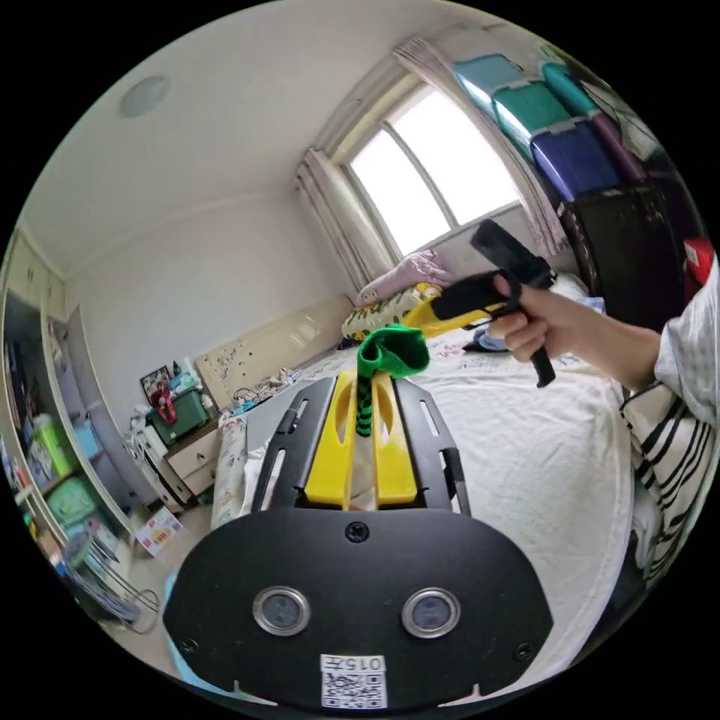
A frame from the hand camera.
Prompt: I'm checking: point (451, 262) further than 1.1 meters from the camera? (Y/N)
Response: Y

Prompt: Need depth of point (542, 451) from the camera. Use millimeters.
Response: 252 millimeters

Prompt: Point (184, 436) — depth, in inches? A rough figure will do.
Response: 77 inches

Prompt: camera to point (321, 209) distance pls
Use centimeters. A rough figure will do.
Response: 298 centimeters

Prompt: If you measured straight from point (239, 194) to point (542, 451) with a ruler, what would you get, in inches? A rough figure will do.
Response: 195 inches

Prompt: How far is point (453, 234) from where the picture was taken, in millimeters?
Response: 2173 millimeters

